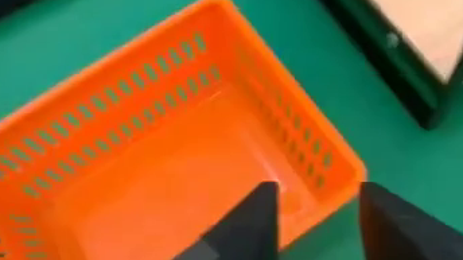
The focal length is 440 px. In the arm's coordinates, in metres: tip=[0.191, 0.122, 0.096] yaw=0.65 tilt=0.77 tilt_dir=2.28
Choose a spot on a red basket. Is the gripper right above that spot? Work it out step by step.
Red basket: pixel (140, 190)
Spot straight below the gripper: (312, 259)
Gap right in the picture: about -0.089 m
Gap up in the picture: about 0.036 m
Picture right, in the arm's axes = (cos(yaw), sin(yaw)) = (cos(0.65), sin(0.65)) = (0.796, 0.605)
Picture up, in the arm's axes = (-sin(yaw), cos(yaw)) = (-0.605, 0.796)
Move = gap right * picture right + gap up * picture up = -0.089 * (0.796, 0.605) + 0.036 * (-0.605, 0.796) = (-0.093, -0.025) m
New position = tip + move = (0.191, 0.122) + (-0.093, -0.025) = (0.098, 0.097) m
Length of the move = sqrt((-0.093)^2 + (-0.025)^2) = 0.096 m
Lined up (within 0.02 m)? 0.096 >= 0.02, so no
